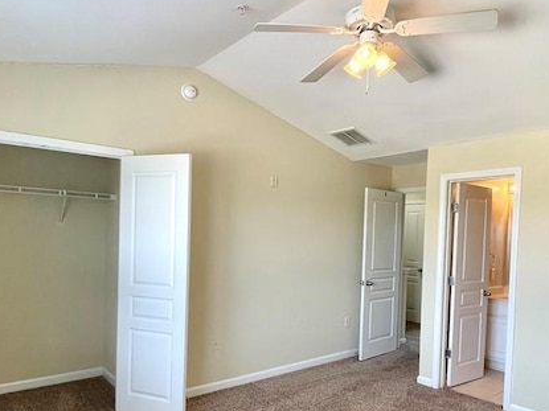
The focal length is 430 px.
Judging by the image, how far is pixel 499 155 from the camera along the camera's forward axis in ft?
12.6

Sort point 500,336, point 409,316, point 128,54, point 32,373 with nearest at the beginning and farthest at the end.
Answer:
point 128,54 → point 32,373 → point 500,336 → point 409,316

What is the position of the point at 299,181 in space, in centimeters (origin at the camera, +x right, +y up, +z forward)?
(27, 24, 466)

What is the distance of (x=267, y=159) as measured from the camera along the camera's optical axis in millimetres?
4403

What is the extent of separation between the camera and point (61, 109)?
128 inches

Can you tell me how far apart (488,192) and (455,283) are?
1109mm

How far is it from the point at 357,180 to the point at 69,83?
128 inches

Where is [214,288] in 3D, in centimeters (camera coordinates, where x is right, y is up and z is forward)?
(-56, -79, 397)

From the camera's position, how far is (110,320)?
4.28 meters

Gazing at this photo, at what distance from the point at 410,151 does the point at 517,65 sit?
168 cm

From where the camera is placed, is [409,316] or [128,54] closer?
[128,54]

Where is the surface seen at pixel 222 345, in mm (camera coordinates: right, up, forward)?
(-494, -1355, 4020)

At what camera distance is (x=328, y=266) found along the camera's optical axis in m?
4.90

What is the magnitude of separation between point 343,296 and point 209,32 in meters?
3.29

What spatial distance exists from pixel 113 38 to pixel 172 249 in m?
1.48

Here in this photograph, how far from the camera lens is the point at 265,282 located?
4.33 m

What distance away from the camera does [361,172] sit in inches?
208

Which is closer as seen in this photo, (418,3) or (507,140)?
(418,3)

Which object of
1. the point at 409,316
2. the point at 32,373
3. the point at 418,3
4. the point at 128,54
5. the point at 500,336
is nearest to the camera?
the point at 418,3

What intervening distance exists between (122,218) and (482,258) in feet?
11.8

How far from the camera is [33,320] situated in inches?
158

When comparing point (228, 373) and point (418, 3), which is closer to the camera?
point (418, 3)

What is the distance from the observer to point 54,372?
4.08m
